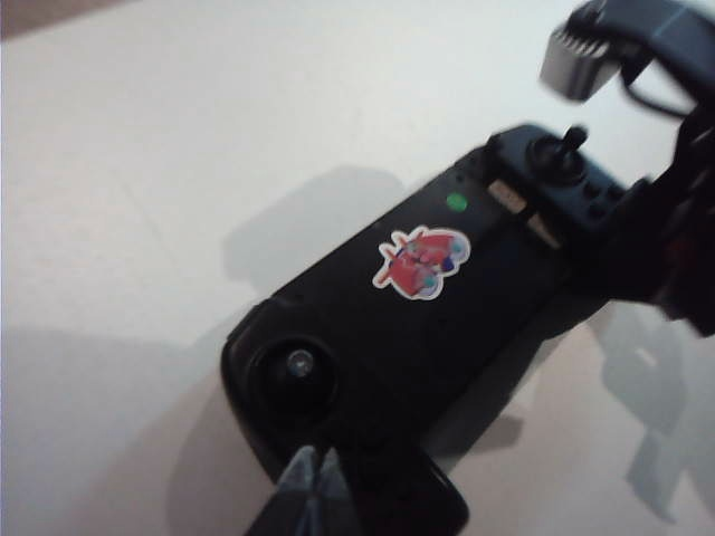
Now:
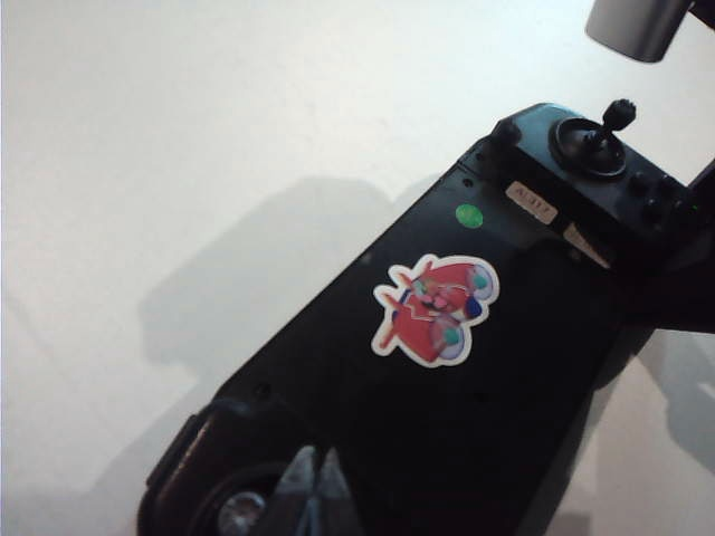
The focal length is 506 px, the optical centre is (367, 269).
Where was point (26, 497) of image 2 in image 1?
[154, 347]
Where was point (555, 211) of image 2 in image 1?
[524, 204]
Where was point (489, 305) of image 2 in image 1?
[460, 264]
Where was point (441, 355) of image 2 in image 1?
[420, 293]
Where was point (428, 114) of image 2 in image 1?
[447, 121]
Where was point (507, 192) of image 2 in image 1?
[490, 187]
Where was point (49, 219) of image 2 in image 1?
[174, 181]
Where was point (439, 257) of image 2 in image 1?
[429, 229]
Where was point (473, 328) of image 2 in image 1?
[445, 278]
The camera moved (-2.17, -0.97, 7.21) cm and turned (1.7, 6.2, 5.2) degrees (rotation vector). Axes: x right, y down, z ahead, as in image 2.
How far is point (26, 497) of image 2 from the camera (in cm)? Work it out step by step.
Same point in image 1: (154, 347)
Lens distortion: small
Corrected for the turn = (154, 347) rotated by (-1.7, -6.2, -5.2) degrees = (94, 390)
Shift in y = 390 - 497 = -107 px
Pixels from centre = 390 - 269 = 121 px
Depth = (focal length · move down - pixels from centre · move ahead) / shift = (506 · (-0.97) - 121 · 7.21) / (-107) = (-490.82 - 872.41) / (-107) = -1363.23 / (-107) = 12.7 cm
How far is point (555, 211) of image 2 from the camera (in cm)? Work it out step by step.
Same point in image 1: (524, 204)
Lens distortion: small
Corrected for the turn = (524, 204) rotated by (-1.7, -6.2, -5.2) degrees = (460, 210)
Shift in x = 460 - 555 = -95 px
Pixels from centre = 460 - 367 = 93 px
Depth = (focal length · move right - pixels from centre · move ahead) / shift = (506 · (-2.17) - 93 · 7.21) / (-95) = (-1098.02 - 670.53) / (-95) = -1768.55 / (-95) = 18.6 cm
